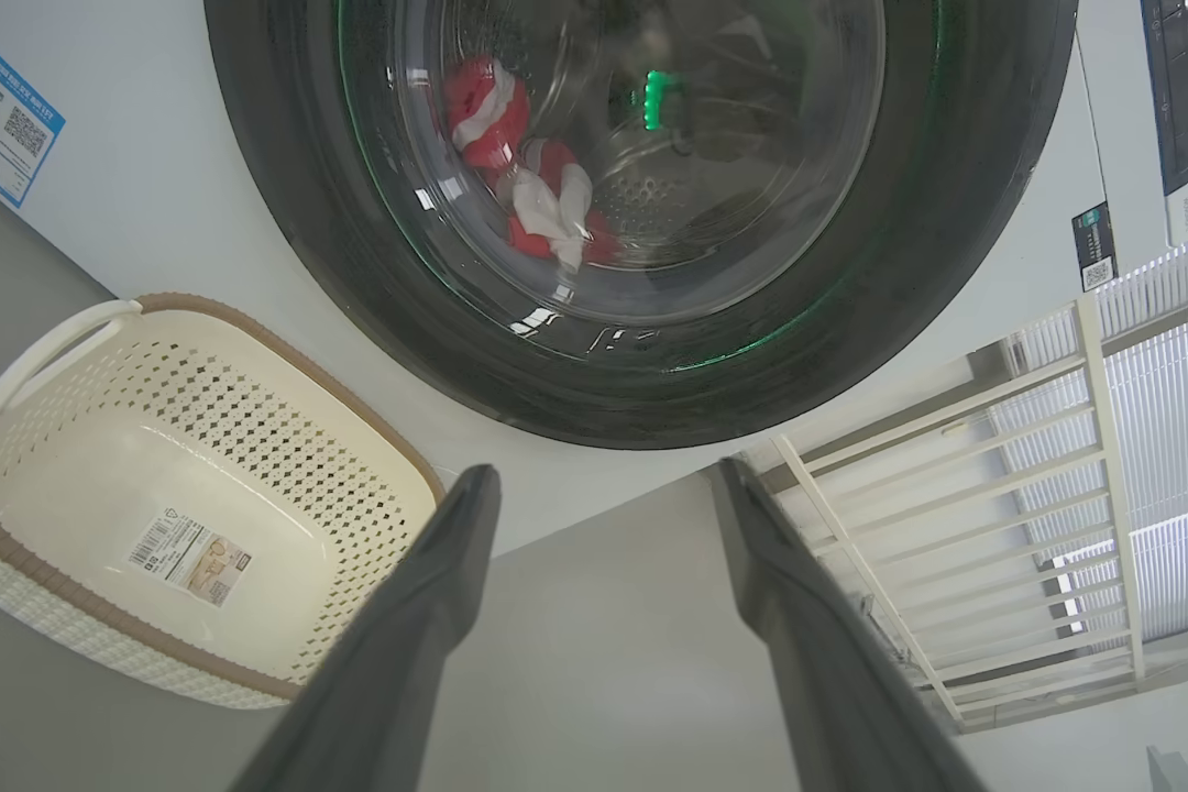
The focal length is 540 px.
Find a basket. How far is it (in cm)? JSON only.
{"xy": [196, 498], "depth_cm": 42.4}
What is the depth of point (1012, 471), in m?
1.53
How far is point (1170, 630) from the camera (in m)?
2.05
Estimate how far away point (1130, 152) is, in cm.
31.3
